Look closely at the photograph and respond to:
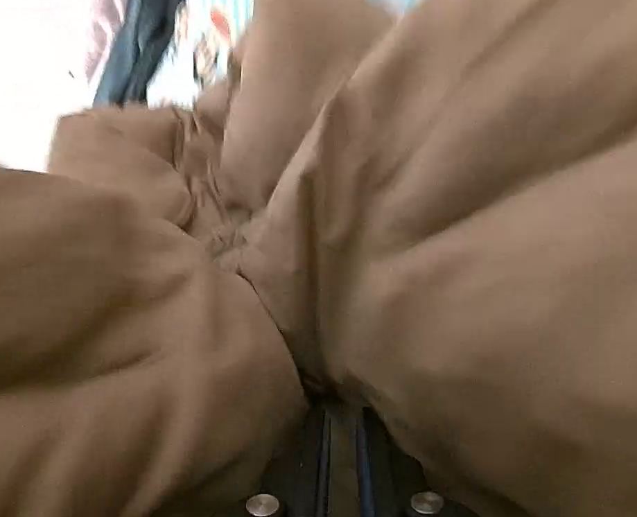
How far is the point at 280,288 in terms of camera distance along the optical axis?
4.61 inches

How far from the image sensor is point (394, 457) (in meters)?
0.083

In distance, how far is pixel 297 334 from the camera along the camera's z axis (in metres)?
0.116

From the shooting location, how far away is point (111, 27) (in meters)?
0.710

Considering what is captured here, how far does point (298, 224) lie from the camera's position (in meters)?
0.114

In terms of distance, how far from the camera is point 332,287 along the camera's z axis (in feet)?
0.366

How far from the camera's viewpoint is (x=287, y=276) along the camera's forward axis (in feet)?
0.380

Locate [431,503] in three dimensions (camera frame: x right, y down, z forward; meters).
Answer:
(0.021, 0.044, 0.067)

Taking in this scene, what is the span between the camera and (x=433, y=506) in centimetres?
6.6

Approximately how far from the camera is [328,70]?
0.128 m
